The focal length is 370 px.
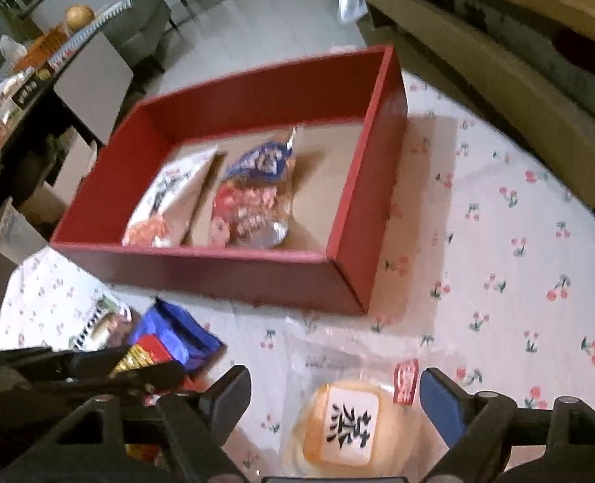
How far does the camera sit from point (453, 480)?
5.0 cm

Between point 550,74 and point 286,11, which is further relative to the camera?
point 286,11

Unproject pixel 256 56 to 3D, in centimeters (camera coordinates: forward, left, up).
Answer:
(122.1, 16.1, 66.9)

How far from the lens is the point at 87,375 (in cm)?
21.3

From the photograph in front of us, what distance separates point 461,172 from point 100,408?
0.850ft

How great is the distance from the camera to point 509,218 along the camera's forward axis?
216 millimetres

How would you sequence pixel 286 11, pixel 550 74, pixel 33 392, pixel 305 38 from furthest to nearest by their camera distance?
pixel 286 11 > pixel 305 38 > pixel 550 74 > pixel 33 392

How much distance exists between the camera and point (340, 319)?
8.78 inches

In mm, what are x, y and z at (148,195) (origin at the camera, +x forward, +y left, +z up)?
(342, 145, 47)

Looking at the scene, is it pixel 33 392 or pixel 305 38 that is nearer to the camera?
pixel 33 392

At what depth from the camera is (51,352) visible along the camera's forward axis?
7.99 inches

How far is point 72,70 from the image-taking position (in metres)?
0.947

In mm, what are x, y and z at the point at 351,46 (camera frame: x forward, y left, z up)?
(1009, -146, 594)

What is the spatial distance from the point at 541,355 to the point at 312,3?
1665 millimetres

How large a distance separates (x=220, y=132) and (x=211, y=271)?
217 millimetres

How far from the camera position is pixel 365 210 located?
201 millimetres

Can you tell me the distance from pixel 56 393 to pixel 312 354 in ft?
0.486

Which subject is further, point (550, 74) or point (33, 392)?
point (550, 74)

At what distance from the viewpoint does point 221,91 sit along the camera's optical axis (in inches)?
13.20

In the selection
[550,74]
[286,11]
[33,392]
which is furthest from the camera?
[286,11]

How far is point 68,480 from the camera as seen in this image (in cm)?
4.6

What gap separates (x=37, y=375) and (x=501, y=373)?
0.272m

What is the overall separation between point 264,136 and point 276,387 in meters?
0.239
